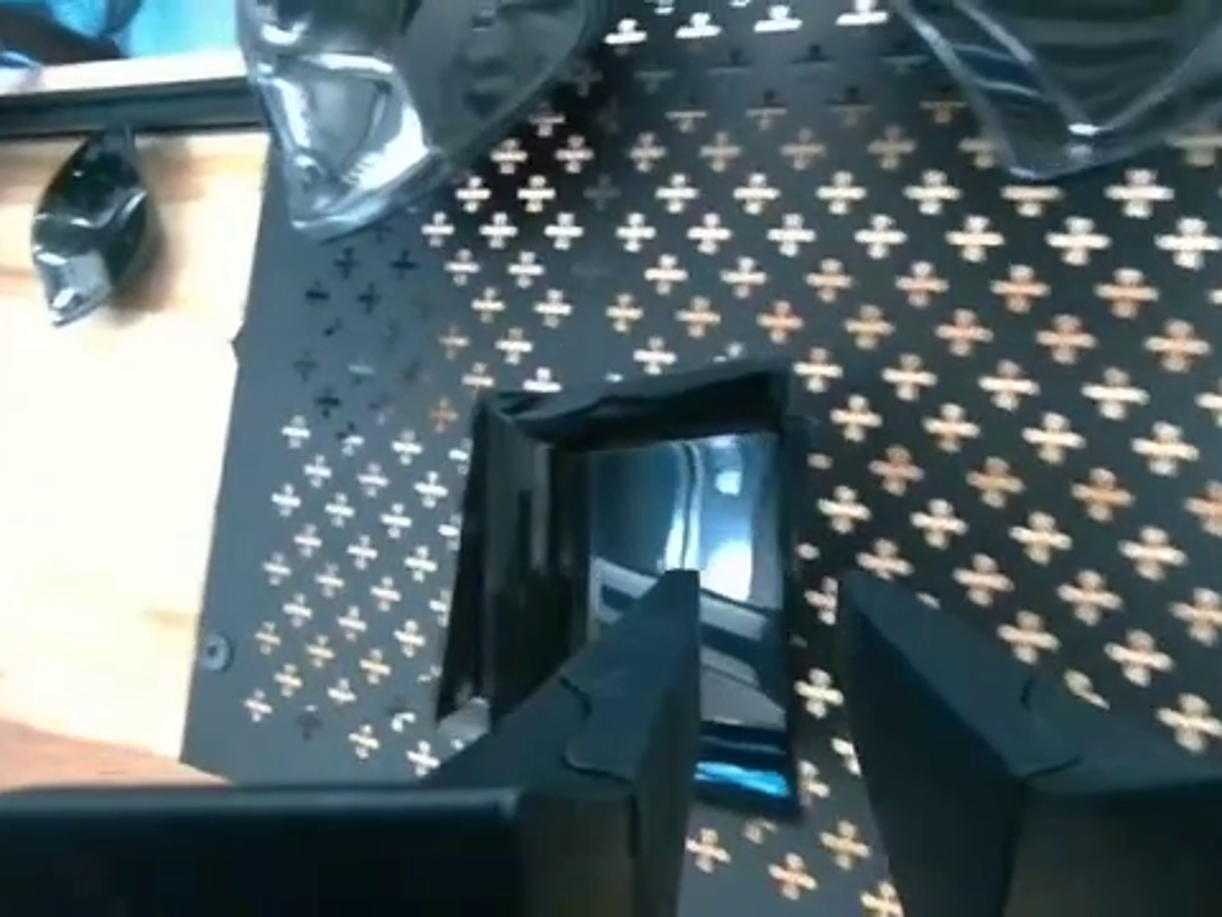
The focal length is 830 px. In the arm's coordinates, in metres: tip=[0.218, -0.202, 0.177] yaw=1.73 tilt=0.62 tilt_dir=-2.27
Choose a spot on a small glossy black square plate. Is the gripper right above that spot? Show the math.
Small glossy black square plate: at (632, 551)
Spot straight below the gripper: (849, 587)
Offset right in the image ≈ -0.035 m
Offset up in the image ≈ 0.007 m
Image right, in the arm's axes = (cos(yaw), sin(yaw)) = (cos(1.73), sin(1.73)) = (-0.159, 0.987)
Image up, in the arm's axes = (-sin(yaw), cos(yaw)) = (-0.987, -0.159)
Move = offset right * image right + offset up * image up = -0.035 * (-0.159, 0.987) + 0.007 * (-0.987, -0.159) = (-0.001, -0.036) m
Target = tip + move = (0.218, -0.202) + (-0.001, -0.036) = (0.217, -0.238) m
Length of the move = sqrt((-0.001)^2 + (-0.036)^2) = 0.036 m
Lined up (within 0.02 m)? 0.036 >= 0.02, so no
